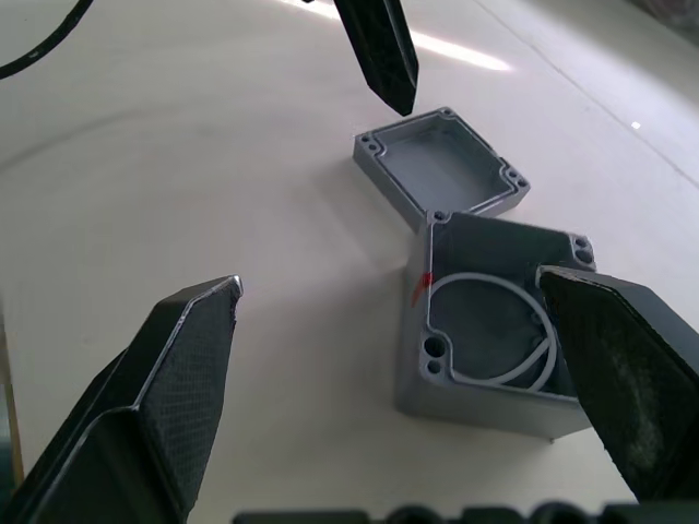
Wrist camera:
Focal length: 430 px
pixel (x=638, y=287) distance to camera (m): 0.08
distant one of pixel (x=394, y=187), pixel (x=659, y=333): pixel (x=394, y=187)
farther one between pixel (x=521, y=67) and pixel (x=393, y=293): pixel (x=521, y=67)
viewer distance to pixel (x=168, y=415) (m): 0.06
depth at pixel (x=227, y=280) (m): 0.10
